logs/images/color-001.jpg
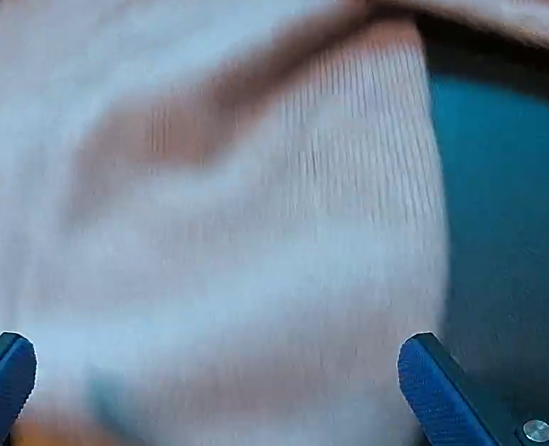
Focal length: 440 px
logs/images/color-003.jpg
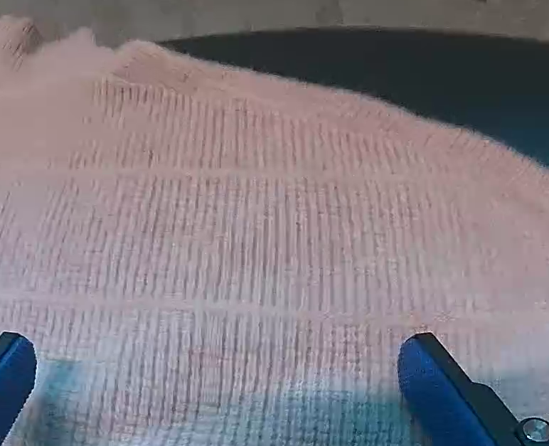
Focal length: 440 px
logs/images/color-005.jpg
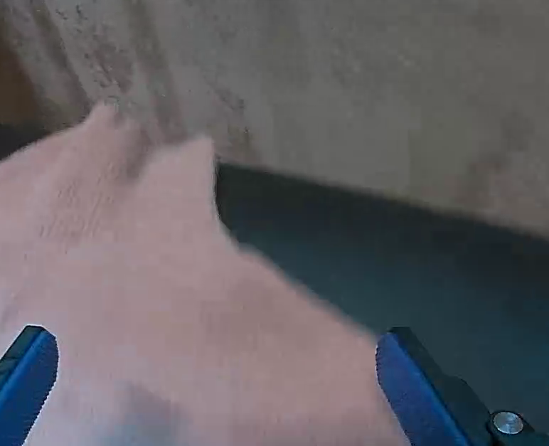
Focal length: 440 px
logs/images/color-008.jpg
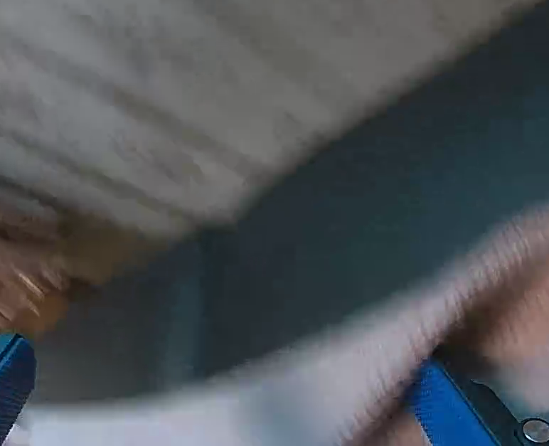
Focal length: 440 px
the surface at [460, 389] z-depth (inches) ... 3.4
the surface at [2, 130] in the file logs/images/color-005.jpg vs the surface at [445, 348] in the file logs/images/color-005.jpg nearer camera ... surface at [445, 348] in the file logs/images/color-005.jpg
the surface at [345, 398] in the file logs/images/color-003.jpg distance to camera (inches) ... 4.9
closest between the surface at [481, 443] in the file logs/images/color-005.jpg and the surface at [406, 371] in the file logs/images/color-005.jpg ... surface at [481, 443] in the file logs/images/color-005.jpg
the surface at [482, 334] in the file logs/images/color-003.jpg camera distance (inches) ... 5.4
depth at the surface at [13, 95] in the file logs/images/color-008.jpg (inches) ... 17.0
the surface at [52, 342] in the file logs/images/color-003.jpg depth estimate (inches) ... 5.2
